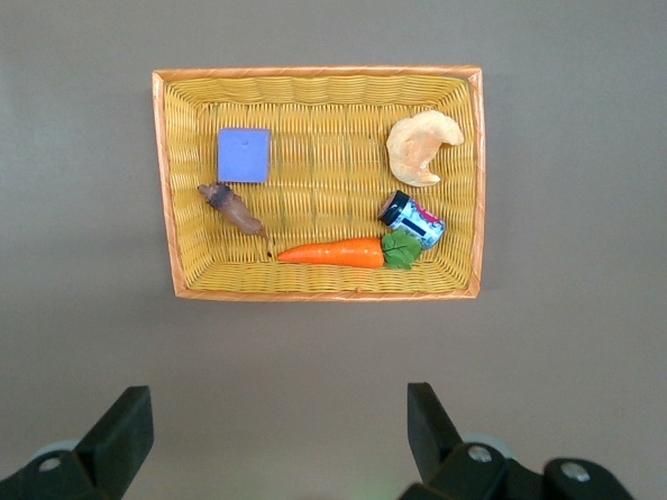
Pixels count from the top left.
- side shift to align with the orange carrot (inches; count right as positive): 3.1
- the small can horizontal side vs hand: right
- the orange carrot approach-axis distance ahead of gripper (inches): 16.3
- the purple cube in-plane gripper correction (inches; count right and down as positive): -2.6, -4.6
